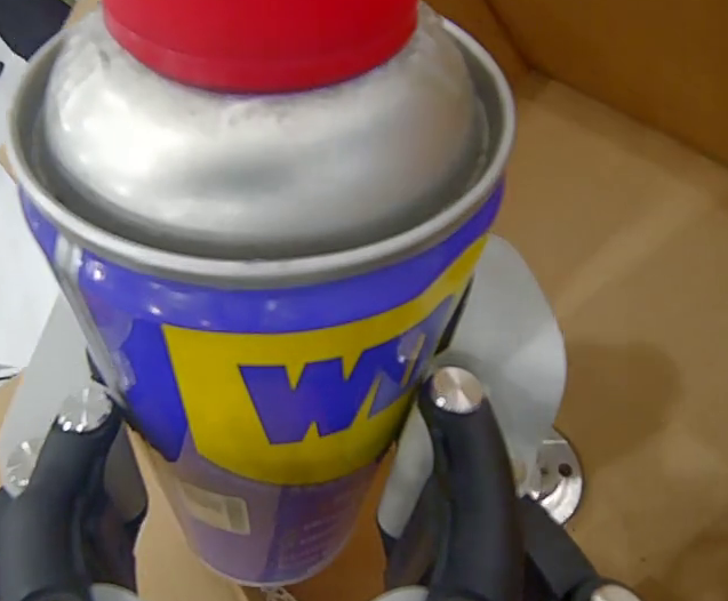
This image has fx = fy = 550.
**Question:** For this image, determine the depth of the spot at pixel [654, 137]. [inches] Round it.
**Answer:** 11 inches

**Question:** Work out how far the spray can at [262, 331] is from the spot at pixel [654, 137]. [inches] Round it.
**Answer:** 11 inches

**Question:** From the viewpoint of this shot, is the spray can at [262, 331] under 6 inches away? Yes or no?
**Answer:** Yes

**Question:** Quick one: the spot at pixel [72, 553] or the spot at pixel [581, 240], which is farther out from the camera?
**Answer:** The spot at pixel [581, 240]

